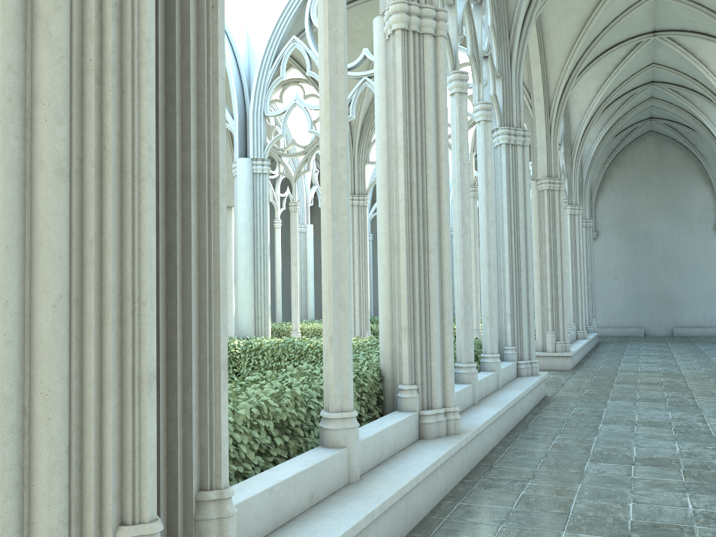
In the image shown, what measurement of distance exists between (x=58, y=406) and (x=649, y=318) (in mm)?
25957

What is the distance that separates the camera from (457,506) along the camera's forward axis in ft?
15.9

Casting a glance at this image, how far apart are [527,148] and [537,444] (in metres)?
4.94

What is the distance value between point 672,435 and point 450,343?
10.3 ft

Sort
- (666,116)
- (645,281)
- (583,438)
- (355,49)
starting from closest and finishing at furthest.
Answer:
(583,438), (355,49), (666,116), (645,281)

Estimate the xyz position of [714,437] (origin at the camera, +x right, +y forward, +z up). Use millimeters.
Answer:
(3762, 6986, -1786)

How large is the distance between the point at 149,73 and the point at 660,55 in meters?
17.9

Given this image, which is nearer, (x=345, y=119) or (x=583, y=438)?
(x=345, y=119)

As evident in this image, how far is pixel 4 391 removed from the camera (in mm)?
2045

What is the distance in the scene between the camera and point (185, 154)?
2.57 meters

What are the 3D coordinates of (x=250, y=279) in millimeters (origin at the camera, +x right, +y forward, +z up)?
(-1875, 11661, -184)

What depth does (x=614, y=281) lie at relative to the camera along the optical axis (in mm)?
25608

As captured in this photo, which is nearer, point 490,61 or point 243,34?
point 490,61

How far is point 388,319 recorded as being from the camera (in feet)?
19.1

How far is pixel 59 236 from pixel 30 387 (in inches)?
18.9

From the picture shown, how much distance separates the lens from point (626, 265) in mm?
25477

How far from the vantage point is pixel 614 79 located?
1711 cm

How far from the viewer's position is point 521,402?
8320 millimetres

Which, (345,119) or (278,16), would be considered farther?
(278,16)

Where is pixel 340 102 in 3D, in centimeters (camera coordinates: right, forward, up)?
(-11, 437, 109)

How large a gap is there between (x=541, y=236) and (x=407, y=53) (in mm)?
9352

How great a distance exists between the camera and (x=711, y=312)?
79.6 ft

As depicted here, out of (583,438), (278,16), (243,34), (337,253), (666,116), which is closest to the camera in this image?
(337,253)
